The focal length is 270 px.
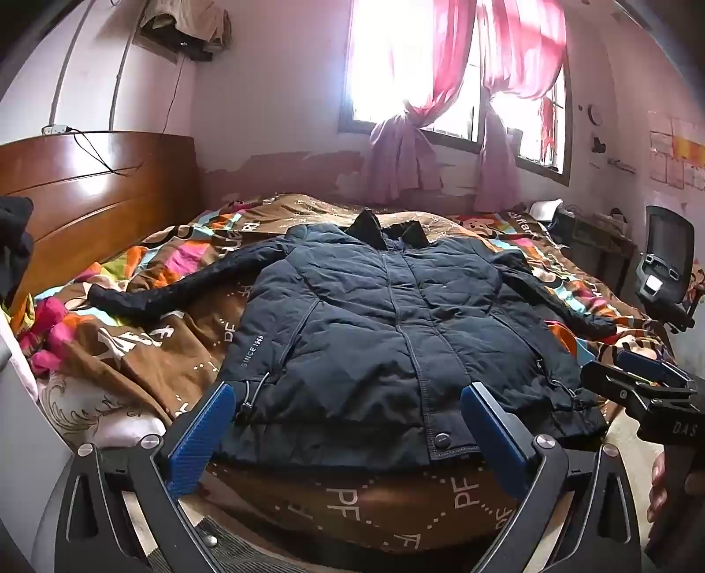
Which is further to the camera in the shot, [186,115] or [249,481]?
[186,115]

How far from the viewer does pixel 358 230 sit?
0.72m

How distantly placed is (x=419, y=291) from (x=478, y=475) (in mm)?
373

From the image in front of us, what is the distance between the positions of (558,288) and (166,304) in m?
1.14

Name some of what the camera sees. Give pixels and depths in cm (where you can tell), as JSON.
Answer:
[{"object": "dark navy padded jacket", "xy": [384, 326]}, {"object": "patterned bedspread", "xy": [146, 353], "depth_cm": 27.9}]

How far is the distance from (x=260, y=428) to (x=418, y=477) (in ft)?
0.48

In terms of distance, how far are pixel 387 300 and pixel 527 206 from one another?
177.9cm

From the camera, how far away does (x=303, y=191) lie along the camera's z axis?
1.52 meters

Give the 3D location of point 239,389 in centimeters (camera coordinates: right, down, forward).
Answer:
(-10.5, 8.2, 24.2)

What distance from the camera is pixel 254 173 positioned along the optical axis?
144.6 centimetres

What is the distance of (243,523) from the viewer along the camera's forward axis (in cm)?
17.2

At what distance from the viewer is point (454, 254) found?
2.072ft

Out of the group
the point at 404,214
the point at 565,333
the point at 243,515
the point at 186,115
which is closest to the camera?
the point at 243,515

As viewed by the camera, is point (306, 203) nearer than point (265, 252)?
No

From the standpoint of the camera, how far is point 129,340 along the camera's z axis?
0.945 ft

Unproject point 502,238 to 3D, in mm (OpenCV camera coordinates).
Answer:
(827, -362, 1253)

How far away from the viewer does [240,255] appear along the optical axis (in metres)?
0.48

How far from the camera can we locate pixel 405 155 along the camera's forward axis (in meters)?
1.35
